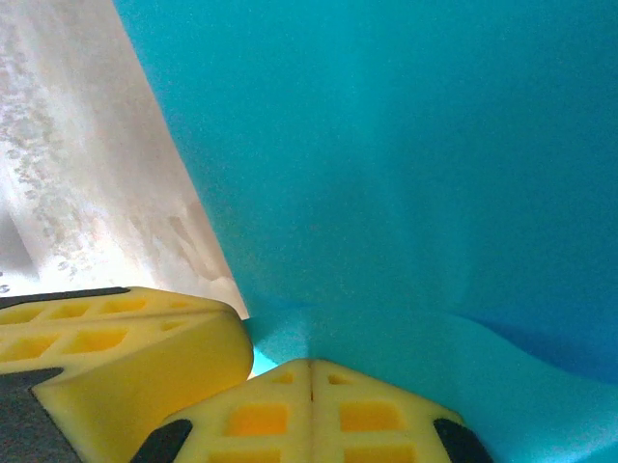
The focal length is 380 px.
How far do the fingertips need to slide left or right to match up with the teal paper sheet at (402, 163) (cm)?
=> Right: 1.3 centimetres.
